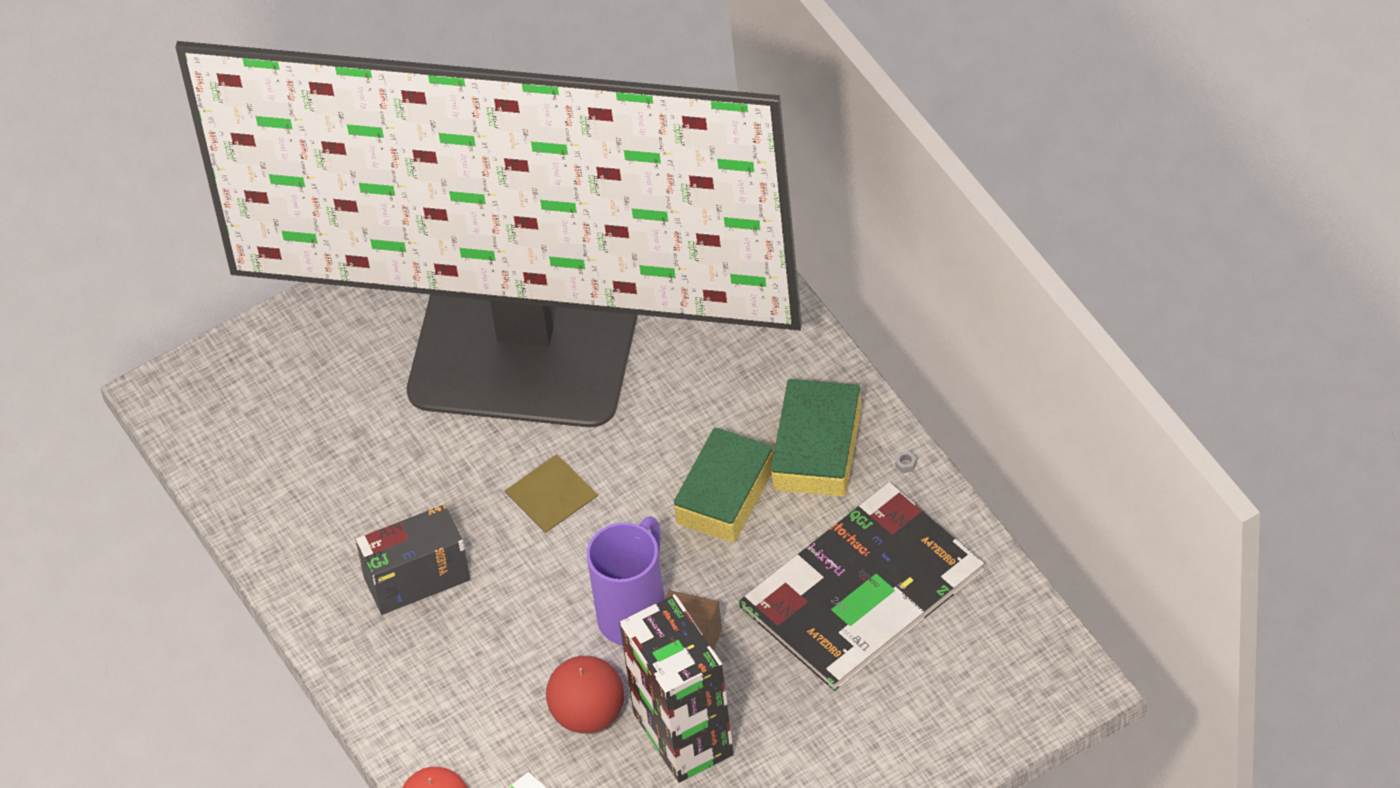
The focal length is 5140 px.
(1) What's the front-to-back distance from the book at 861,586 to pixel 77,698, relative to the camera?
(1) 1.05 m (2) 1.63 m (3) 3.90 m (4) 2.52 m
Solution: (1) 1.05 m
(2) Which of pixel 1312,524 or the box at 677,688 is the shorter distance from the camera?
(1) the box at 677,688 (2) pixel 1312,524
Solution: (1) the box at 677,688
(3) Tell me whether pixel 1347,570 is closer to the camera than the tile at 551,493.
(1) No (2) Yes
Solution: (1) No
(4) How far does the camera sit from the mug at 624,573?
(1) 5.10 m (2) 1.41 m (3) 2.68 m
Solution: (1) 5.10 m
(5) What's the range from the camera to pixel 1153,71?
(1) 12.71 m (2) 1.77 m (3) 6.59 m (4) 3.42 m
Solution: (3) 6.59 m
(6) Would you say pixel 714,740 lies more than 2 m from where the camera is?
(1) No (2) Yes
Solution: (2) Yes
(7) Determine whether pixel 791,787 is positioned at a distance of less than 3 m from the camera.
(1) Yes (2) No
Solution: (2) No
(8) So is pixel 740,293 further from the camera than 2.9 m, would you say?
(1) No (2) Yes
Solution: (2) Yes
